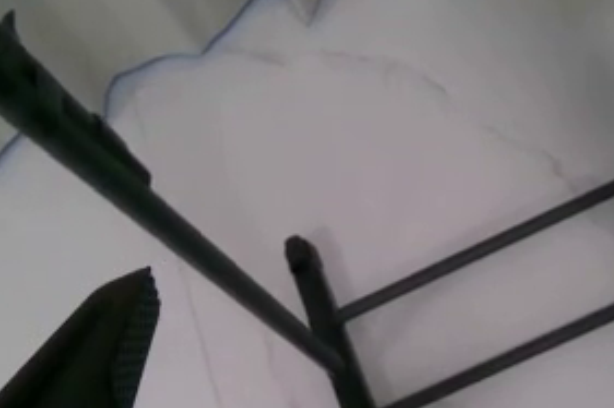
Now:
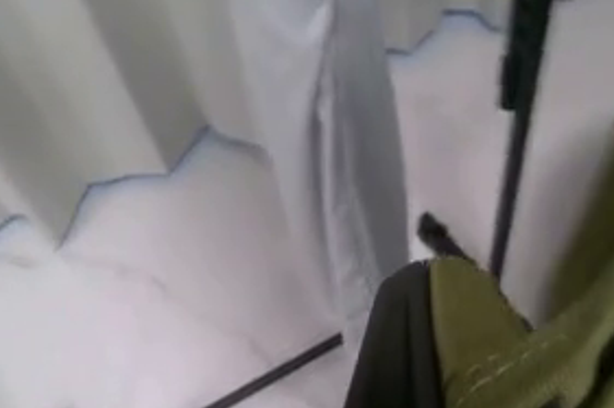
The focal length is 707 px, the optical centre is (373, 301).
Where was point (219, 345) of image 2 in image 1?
[509, 164]
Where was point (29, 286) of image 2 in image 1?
[279, 87]
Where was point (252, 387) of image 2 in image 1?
[553, 216]
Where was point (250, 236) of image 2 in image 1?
[550, 25]
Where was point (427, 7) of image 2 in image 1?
out of view
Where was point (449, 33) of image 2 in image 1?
out of view
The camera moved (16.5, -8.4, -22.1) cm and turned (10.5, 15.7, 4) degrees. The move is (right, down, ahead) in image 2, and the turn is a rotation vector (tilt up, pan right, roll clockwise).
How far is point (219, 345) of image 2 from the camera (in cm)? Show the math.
Same point in image 1: (509, 164)
Lens distortion: small
Corrected for the turn = (509, 164) rotated by (-10.5, -15.7, -4) degrees = (307, 295)
Parallax in x = 307 − 219 = 88 px
Pixels from centre = 307 − 373 = -66 px
Depth = (focal length × move right − pixels from centre × move ahead) / parallax = (707 × 16.5 − (-66) × (-22.1)) / 88 = (11665.5 − 1458.6) / 88 = 10206.9 / 88 = 116.0 cm
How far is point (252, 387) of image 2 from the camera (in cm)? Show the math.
Same point in image 1: (553, 216)
Lens distortion: small
Corrected for the turn = (553, 216) rotated by (-10.5, -15.7, -4) degrees = (353, 342)
Parallax in x = 353 − 252 = 101 px
Pixels from centre = 353 − 373 = -20 px
Depth = (focal length × move right − pixels from centre × move ahead) / parallax = (707 × 16.5 − (-20) × (-22.1)) / 101 = (11665.5 − 442) / 101 = 11223.5 / 101 = 111.1 cm
